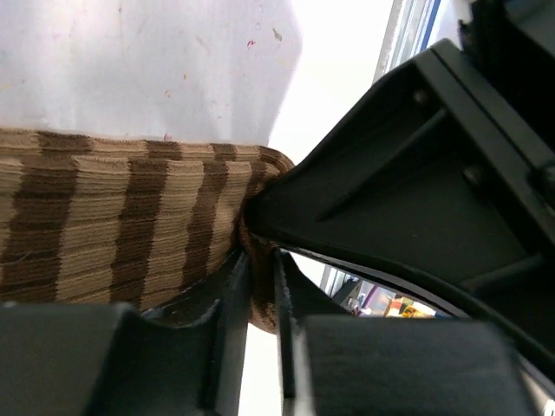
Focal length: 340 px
Report the depth value at the spot at pixel (37, 35). Round it. Answer in a sentence. Answer: The scene depth at the spot at pixel (37, 35) is 6 cm.
Report the point-to-point distance between the spot at pixel (137, 193) and the spot at pixel (73, 42). Round it. Reply in plain English. Answer: Straight-line distance, the spot at pixel (137, 193) to the spot at pixel (73, 42): 4 cm.
Find the depth of the spot at pixel (123, 24). Round it. Answer in a sentence. Answer: The distance from the camera to the spot at pixel (123, 24) comes out to 7 cm.
Taking 4 cm as the threshold, is the spot at pixel (73, 42) beyond it from the camera? Yes or no? Answer: yes
How far does the spot at pixel (179, 104) lie from the point of view of this shot? Round it. Answer in a sentence. Answer: In camera coordinates, the spot at pixel (179, 104) has a depth of 9 cm.
